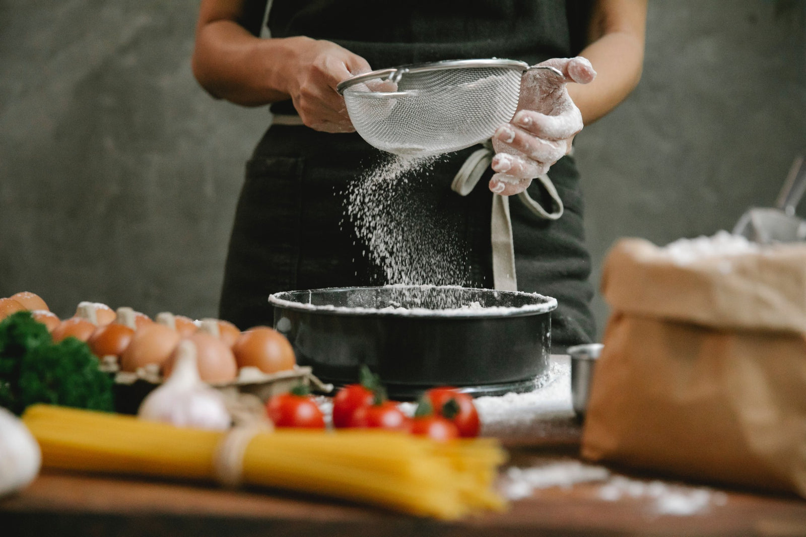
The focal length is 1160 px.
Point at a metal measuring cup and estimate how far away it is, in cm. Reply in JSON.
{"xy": [583, 373], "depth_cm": 81.4}
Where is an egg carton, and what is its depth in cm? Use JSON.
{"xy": [243, 382], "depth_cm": 79.4}
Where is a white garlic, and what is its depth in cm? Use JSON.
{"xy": [186, 397], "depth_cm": 73.3}
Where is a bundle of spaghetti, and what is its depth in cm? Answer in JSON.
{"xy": [284, 460], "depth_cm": 66.6}
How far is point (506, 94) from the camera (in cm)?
102.7
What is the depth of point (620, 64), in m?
1.22
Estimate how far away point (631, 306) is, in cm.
71.3
